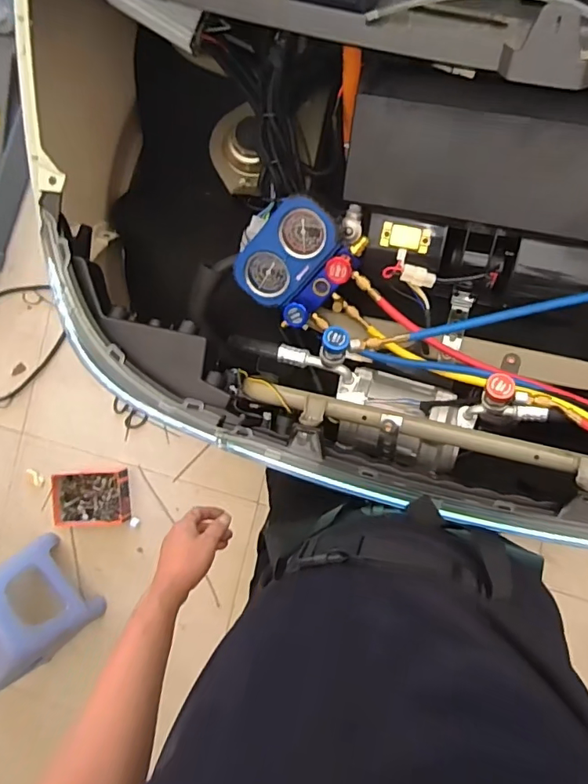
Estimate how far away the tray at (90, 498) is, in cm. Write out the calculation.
Opposite edges: (51, 498), (130, 498)
Physical span ≈ 24.0 cm
Apparent span = 130 - 51 = 79 px
Focal length ≈ 500 px
Distance = focal length * physical span / apparent span = 500 * 24.0 / 79 = 151.9 cm
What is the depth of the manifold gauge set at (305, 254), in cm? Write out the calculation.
Opposite edges: (354, 206), (264, 306)
Physical span ≈ 18.0 cm
Apparent span = sqrt((354 - 264)^2 + (306 - 206)^2) = 135 px
Distance = focal length * physical span / apparent span = 500 * 18.0 / 135 = 66.7 cm
